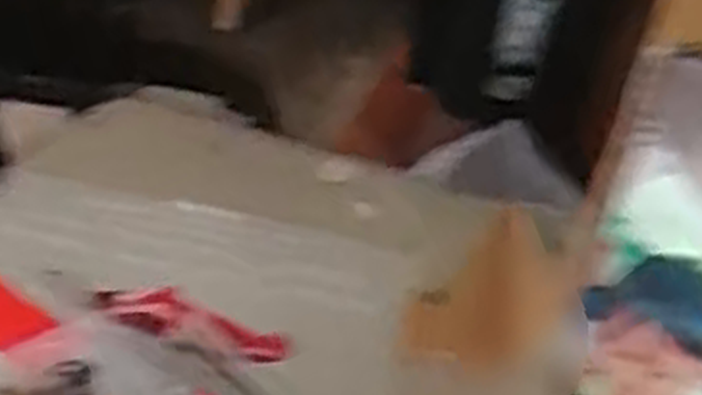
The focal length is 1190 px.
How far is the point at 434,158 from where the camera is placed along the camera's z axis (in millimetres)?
1048

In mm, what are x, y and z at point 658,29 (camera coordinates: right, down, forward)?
(130, -71, 505)

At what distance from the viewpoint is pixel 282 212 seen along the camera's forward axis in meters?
0.868

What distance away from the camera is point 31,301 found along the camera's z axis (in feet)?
2.629

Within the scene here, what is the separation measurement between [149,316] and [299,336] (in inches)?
4.00

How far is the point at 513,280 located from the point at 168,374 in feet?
0.797

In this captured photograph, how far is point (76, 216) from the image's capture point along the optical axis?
0.856 m

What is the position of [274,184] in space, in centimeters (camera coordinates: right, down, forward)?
(-5.7, -1.0, 88.7)

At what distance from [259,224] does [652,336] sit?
0.407m

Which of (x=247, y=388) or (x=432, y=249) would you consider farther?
(x=432, y=249)

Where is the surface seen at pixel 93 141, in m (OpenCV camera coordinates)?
(-0.204, -0.044, 0.940)

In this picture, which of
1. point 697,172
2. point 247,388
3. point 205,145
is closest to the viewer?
point 697,172

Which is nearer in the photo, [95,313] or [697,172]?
[697,172]

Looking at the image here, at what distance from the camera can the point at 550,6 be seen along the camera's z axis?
53.39 inches

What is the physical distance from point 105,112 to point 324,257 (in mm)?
259

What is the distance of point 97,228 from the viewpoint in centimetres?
85.1

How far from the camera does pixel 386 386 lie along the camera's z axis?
75.8 cm

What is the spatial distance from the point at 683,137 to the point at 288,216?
42.6 centimetres

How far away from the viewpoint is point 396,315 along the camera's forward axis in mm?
796

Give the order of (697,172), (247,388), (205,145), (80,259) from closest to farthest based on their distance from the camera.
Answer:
1. (697,172)
2. (247,388)
3. (80,259)
4. (205,145)

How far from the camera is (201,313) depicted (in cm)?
79.9

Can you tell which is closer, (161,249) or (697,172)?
(697,172)

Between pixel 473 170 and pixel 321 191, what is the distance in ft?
0.707
